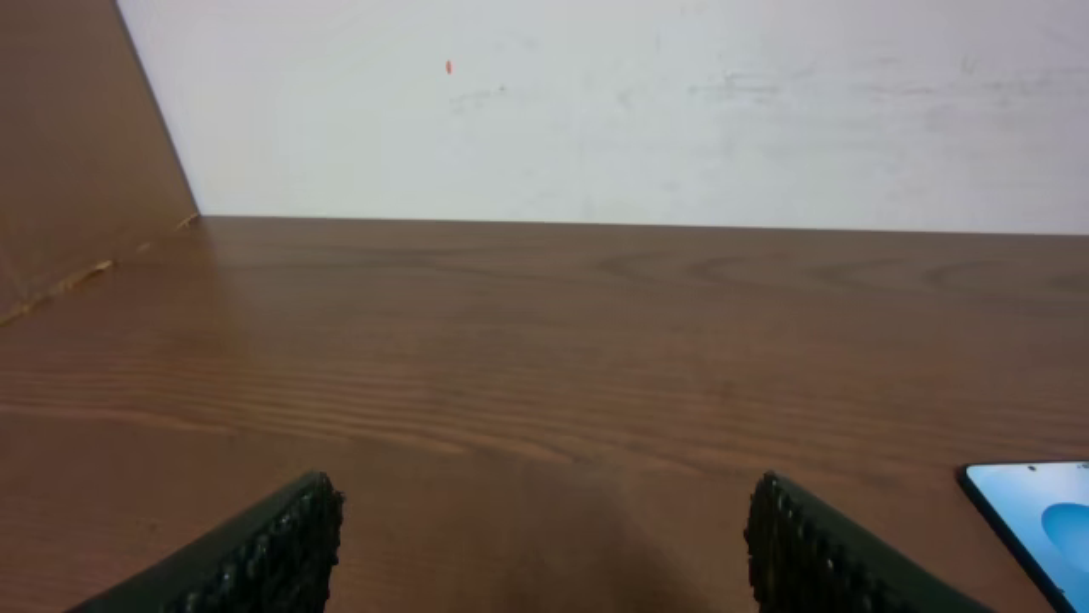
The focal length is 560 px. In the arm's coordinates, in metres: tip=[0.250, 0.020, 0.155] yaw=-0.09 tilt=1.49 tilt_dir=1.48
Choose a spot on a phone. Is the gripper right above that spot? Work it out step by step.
Phone: at (1030, 494)
Where the gripper would land: below the image
Error right in the image: about 0.243 m
Error up in the image: about 0.127 m
Image right, in the arm's axes = (cos(yaw), sin(yaw)) = (cos(-0.09), sin(-0.09)) = (0.996, -0.090)
Image up, in the arm's axes = (-sin(yaw), cos(yaw)) = (0.090, 0.996)
Move = error right * image right + error up * image up = 0.243 * (0.996, -0.090) + 0.127 * (0.090, 0.996) = (0.253, 0.105) m
Target = tip + move = (0.250, 0.020) + (0.253, 0.105) = (0.503, 0.125) m
Length of the move = sqrt(0.253^2 + 0.105^2) = 0.274 m
Lined up (within 0.02 m)? 0.274 >= 0.02, so no
